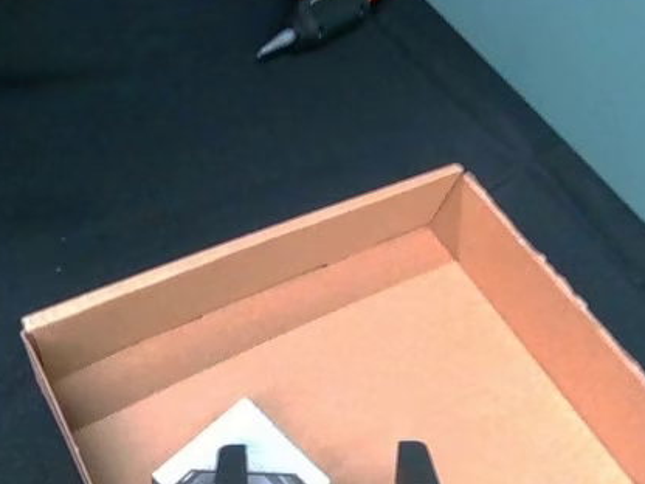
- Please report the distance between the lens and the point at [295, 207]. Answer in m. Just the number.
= 0.303
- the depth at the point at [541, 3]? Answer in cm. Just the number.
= 68.9
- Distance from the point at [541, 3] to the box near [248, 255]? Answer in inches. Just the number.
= 23.2
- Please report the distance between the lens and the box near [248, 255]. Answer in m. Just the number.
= 0.235
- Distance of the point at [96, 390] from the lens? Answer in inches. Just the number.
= 8.6
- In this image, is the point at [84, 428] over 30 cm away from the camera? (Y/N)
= N
